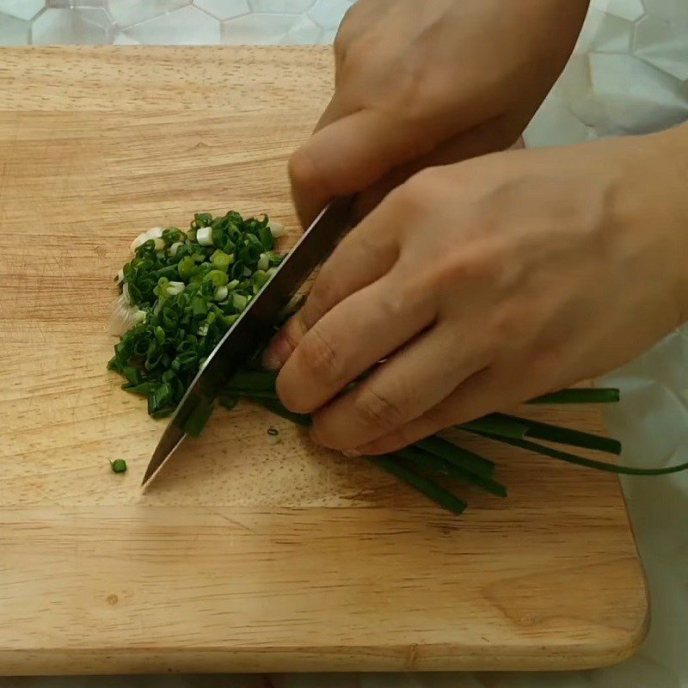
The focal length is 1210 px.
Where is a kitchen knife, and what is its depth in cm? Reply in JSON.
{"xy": [253, 326], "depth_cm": 47.1}
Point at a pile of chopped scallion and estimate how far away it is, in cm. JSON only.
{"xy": [187, 299], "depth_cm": 49.0}
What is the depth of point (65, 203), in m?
0.534
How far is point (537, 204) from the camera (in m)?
0.396
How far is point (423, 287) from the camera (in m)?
0.402
